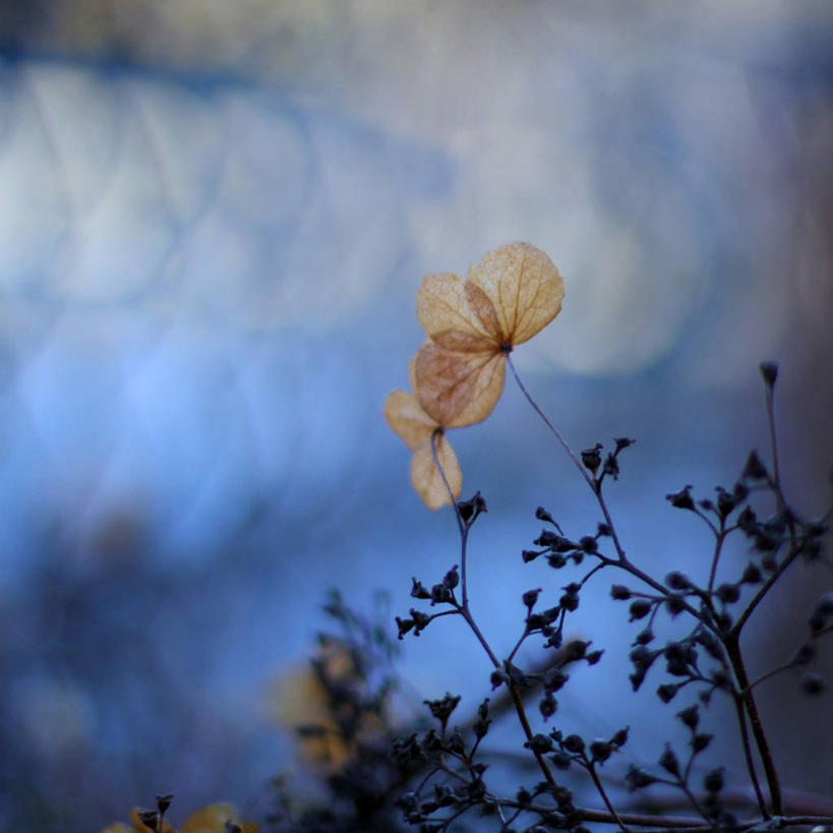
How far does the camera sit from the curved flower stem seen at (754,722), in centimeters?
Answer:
Around 16.0 centimeters.
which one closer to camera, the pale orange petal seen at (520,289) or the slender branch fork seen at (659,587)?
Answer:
I'd say the slender branch fork.
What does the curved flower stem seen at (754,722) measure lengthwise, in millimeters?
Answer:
About 24 millimeters.
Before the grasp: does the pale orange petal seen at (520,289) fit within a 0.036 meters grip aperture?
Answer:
Yes
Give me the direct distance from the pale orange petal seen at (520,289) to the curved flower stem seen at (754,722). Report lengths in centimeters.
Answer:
That's roughly 7.6 centimeters.
